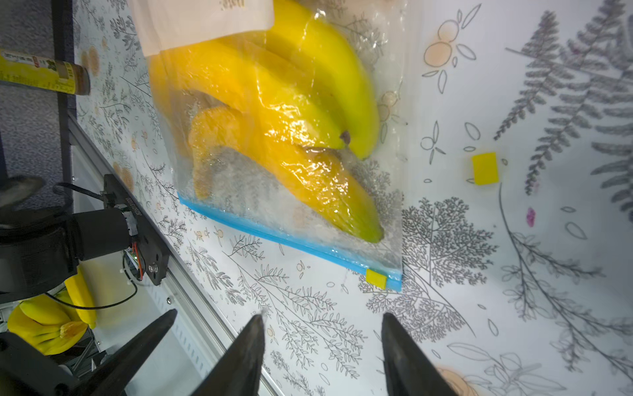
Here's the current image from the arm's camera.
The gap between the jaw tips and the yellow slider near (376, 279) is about 59 millimetres.
